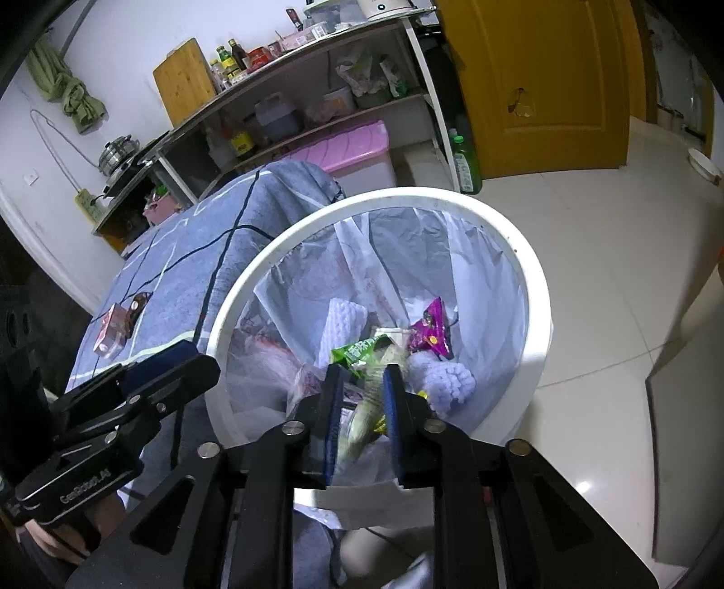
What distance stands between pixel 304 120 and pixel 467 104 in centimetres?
66.9

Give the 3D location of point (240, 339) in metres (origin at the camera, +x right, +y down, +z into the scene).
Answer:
(-0.102, 0.029, 0.222)

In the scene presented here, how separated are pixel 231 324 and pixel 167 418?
100 millimetres

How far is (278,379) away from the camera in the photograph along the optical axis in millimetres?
237

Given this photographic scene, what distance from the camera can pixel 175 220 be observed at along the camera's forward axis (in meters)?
0.50

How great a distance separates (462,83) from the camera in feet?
2.22

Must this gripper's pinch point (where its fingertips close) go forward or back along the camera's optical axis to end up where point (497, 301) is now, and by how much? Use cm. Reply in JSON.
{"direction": "forward", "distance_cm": 4.9}

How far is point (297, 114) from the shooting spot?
967 millimetres

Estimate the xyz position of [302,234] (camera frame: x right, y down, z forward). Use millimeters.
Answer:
(-55, -66, 254)

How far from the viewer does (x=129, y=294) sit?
390mm

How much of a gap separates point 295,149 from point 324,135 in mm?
148

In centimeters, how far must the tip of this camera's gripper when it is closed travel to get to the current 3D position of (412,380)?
9.4

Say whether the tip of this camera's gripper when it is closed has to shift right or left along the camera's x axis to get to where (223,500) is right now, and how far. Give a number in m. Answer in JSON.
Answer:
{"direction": "left", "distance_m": 0.037}

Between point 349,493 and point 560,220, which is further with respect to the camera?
point 560,220

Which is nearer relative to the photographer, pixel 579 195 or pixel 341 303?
pixel 341 303

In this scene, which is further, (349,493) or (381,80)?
(381,80)

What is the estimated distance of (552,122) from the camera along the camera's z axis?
0.70 metres

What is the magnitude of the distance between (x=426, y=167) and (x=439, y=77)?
1.594 ft

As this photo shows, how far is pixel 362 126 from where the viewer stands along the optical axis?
3.130 feet

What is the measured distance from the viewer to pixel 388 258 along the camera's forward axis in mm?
277

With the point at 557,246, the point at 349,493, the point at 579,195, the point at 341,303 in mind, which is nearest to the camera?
the point at 349,493

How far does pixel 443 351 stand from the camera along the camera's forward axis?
0.876 ft

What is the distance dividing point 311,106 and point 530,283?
1.18 m

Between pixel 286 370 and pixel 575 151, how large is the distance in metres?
1.30

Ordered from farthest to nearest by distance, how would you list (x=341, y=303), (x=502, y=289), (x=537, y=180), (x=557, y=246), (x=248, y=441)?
1. (x=537, y=180)
2. (x=557, y=246)
3. (x=341, y=303)
4. (x=502, y=289)
5. (x=248, y=441)

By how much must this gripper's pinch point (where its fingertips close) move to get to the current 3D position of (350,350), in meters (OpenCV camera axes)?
(-0.010, 0.003, 0.116)

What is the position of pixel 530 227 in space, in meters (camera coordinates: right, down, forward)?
(0.562, -0.258, 0.772)
